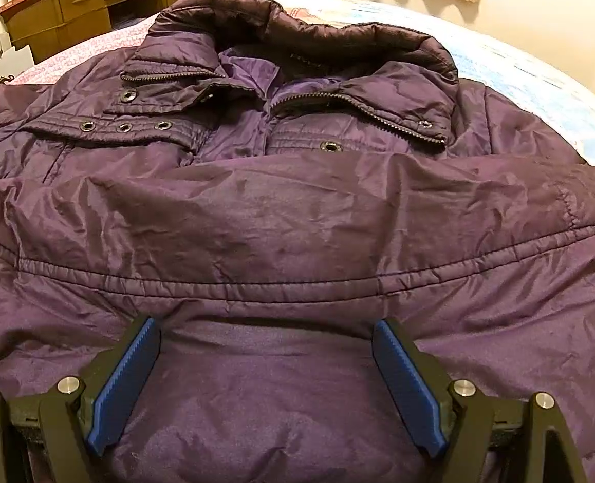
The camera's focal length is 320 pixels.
I'd like to know which is nearer the camera: the spot at pixel column 140, row 453 or the puffy purple jacket near column 262, row 217. Tell me briefly.
Answer: The spot at pixel column 140, row 453, it seems.
What's the depth of the spot at pixel column 70, row 108 in this frame? (in inches) No need to be exact. Tell me briefly.
Answer: About 6 inches.
how about the cluttered wooden desk near column 82, row 12, is it farther than 80 inches from the camera
Reply YES or NO.
Answer: NO.
How far is the spot at pixel column 73, row 118 from me, looking through this camera? (in inches) No need to be exact. Tell me briefly.
Answer: 6 inches.
Quick one: depth of the spot at pixel column 425, row 130? (in inches) No need to be exact. Answer in a sentence.
Answer: It's roughly 7 inches from the lens.
Work out how far the spot at pixel column 52, row 5 is from the camera's viewpoint. (in inches) No need to be exact. Answer in a sentence.
Answer: The depth is 30 inches.
